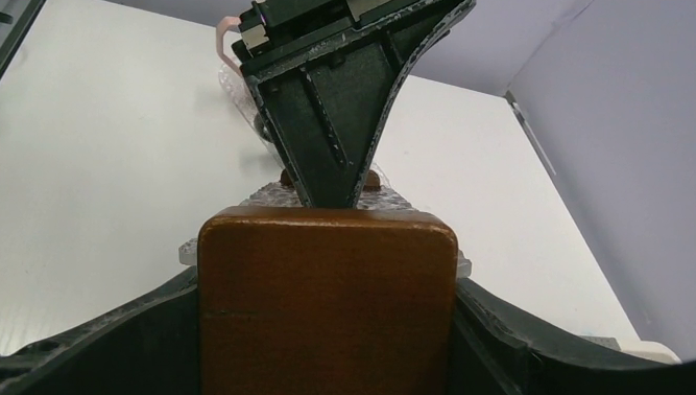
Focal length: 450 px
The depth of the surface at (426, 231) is 0.100 metres.
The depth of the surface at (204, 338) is 0.098 metres.
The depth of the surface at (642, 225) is 0.570 metres.
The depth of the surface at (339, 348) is 0.100 metres.
